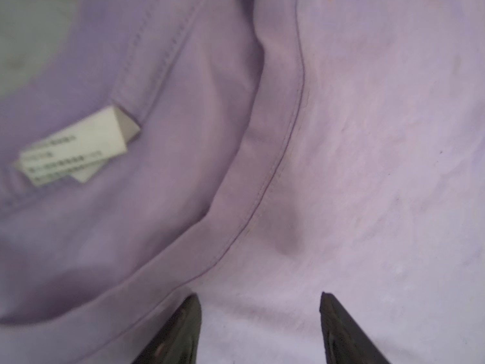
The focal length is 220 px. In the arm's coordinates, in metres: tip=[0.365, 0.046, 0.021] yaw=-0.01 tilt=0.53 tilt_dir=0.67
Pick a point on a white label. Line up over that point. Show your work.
White label: at (77, 149)
Going straight down, the gripper lands at: (244, 291)
Offset right in the image ~ -0.059 m
Offset up in the image ~ 0.064 m
Image right, in the arm's axes = (cos(yaw), sin(yaw)) = (cos(-0.01), sin(-0.01)) = (1.000, -0.010)
Image up, in the arm's axes = (-sin(yaw), cos(yaw)) = (0.010, 1.000)
Move = offset right * image right + offset up * image up = -0.059 * (1.000, -0.010) + 0.064 * (0.010, 1.000) = (-0.058, 0.065) m
Target = tip + move = (0.365, 0.046) + (-0.058, 0.065) = (0.307, 0.111) m
Length of the move = sqrt((-0.058)**2 + 0.065**2) = 0.087 m
Already lined up (within 0.02 m)? 0.087 >= 0.02, so no
